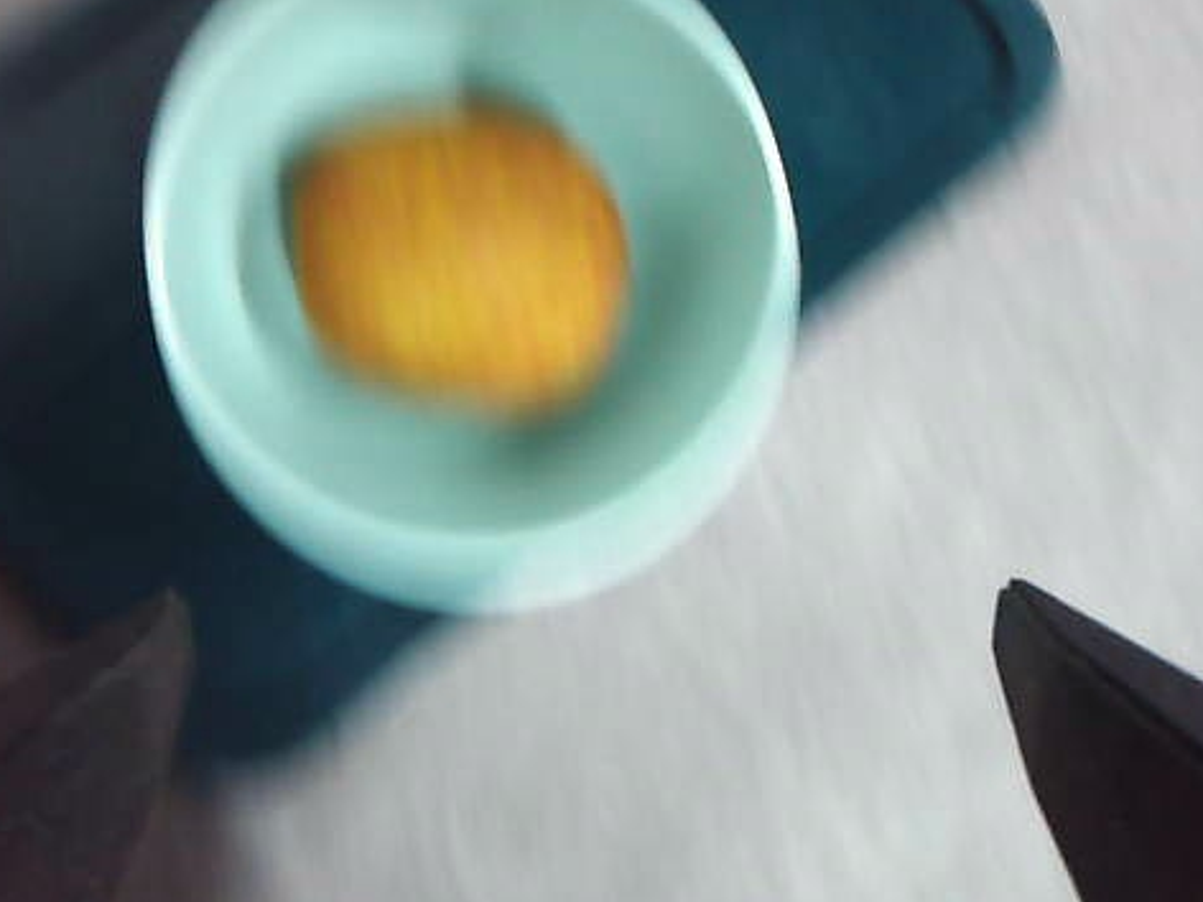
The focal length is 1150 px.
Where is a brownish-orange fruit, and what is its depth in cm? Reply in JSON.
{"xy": [462, 253], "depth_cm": 22.6}
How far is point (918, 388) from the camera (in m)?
0.29
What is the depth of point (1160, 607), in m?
0.29
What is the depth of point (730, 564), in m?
0.28
